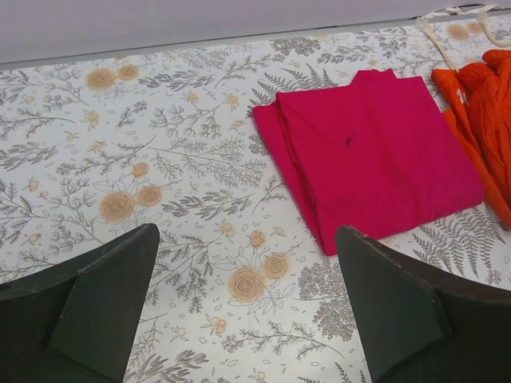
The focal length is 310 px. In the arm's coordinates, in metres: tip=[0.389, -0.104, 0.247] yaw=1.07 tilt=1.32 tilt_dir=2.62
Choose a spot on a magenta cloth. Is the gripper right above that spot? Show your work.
Magenta cloth: at (368, 155)
Going straight down, the gripper lands at: (228, 295)
Offset right in the image ~ 0.178 m
Offset up in the image ~ 0.177 m
Image right, in the arm's axes = (cos(yaw), sin(yaw)) = (cos(1.07), sin(1.07)) = (0.480, 0.877)
Image up, in the arm's axes = (-sin(yaw), cos(yaw)) = (-0.877, 0.480)
Move = offset right * image right + offset up * image up = 0.178 * (0.480, 0.877) + 0.177 * (-0.877, 0.480) = (-0.070, 0.241) m
Goal = tip + move = (0.389, -0.104) + (-0.070, 0.241) = (0.319, 0.137) m
Length of the move = sqrt((-0.070)**2 + 0.241**2) = 0.251 m
Lined up (within 0.02 m)? 0.251 >= 0.02, so no
